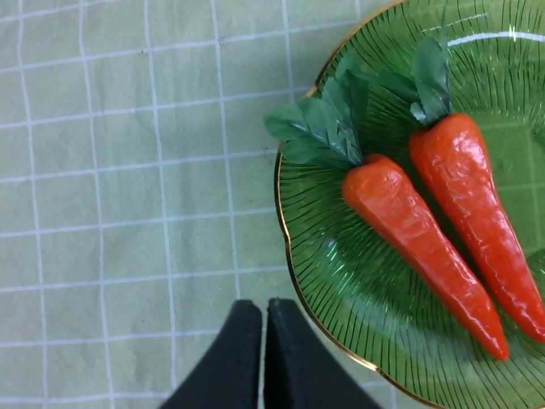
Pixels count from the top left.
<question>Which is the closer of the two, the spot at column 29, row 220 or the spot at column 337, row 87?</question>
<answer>The spot at column 337, row 87</answer>
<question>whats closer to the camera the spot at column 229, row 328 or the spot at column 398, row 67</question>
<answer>The spot at column 229, row 328</answer>
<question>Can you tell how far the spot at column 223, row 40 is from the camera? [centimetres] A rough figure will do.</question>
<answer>Approx. 35 cm</answer>
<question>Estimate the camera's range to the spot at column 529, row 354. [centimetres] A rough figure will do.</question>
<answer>Approx. 31 cm</answer>
